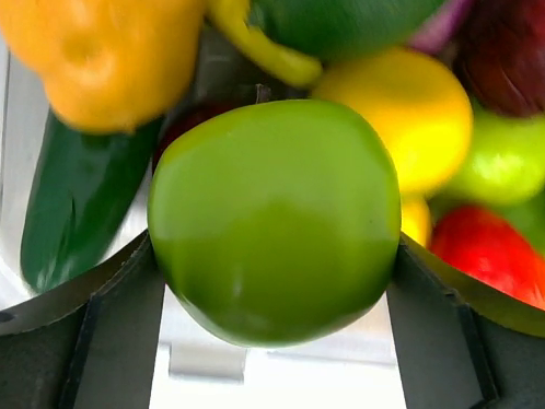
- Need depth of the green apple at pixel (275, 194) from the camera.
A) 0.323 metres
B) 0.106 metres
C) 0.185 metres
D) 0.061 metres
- B)
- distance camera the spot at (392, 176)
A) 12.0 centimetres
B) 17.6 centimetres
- A)
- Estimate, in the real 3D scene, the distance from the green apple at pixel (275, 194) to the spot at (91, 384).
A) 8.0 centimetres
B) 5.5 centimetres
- B)
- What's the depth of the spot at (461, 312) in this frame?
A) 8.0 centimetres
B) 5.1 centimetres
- A)
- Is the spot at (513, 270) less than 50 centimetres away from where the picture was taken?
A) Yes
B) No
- A)
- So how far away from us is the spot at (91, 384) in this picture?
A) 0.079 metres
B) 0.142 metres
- A)
